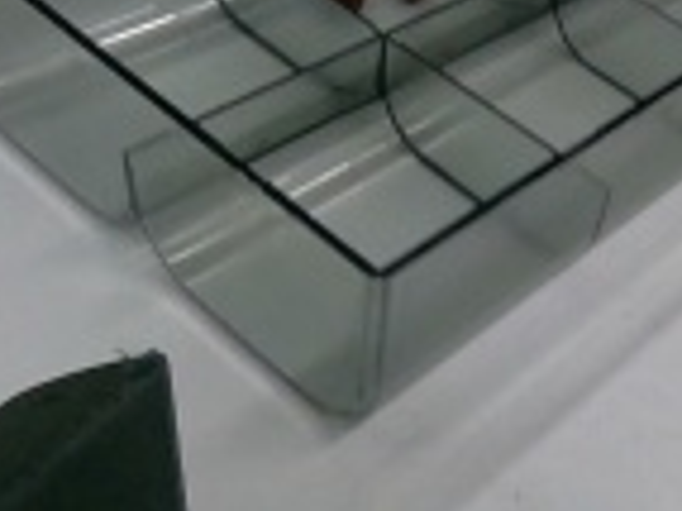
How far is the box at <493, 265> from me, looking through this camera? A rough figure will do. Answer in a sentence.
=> Its depth is about 18 centimeters.
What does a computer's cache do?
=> It keeps frequently used data close at hand so it can be reached faster.
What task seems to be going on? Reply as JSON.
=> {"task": "possibly placing items into or picking them from a divided container", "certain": false}
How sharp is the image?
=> It is rather blurry and low in resolution.
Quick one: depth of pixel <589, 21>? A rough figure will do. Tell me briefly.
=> Looks like 27 centimeters.
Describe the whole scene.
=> A clear plastic tray with dividers, seen from above one corner, sits on a white surface. A dark, blurry object pokes in at the lower left, probably part of the gripper. A bit of something reddish-brown shows at the top edge.
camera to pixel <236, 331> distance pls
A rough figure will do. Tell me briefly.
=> Looks like 20 centimeters.
